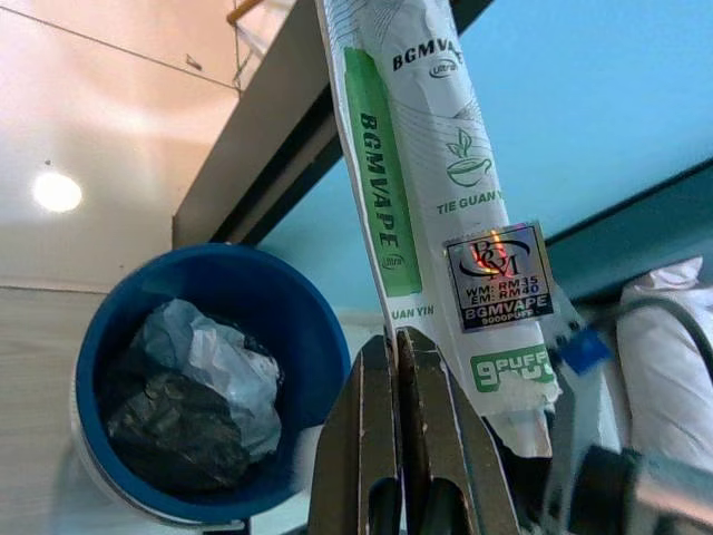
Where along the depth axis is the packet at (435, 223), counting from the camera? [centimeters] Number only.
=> 12.6
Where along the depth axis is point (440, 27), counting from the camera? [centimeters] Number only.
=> 13.1
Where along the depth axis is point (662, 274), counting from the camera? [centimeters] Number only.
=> 64.0
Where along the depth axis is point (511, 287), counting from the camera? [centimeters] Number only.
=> 11.7
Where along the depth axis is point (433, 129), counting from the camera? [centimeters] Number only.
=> 12.8
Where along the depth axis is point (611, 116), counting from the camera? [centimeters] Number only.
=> 44.9
